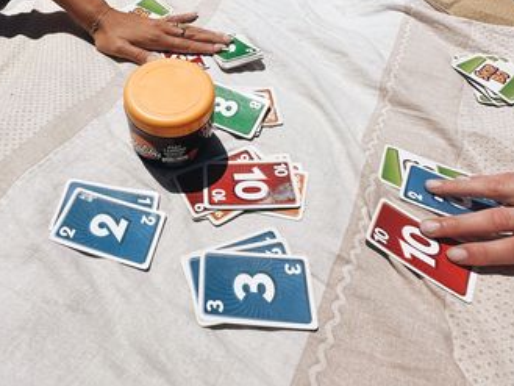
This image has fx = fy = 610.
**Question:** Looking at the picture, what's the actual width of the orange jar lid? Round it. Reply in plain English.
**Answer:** Measured across, the orange jar lid comes to 3 inches.

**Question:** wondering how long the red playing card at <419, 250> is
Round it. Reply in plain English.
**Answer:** The actual length of the red playing card at <419, 250> is close to 4 inches.

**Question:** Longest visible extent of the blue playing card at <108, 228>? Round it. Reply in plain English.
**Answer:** Based on the photo, the length of the blue playing card at <108, 228> is estimated at 3 inches.

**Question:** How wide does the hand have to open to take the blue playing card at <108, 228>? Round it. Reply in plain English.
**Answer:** Side to side, the width of the blue playing card at <108, 228> is about 2 inches.

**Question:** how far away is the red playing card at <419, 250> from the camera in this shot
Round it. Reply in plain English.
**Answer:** Relative to the camera, the red playing card at <419, 250> sits at a depth of 18 inches.

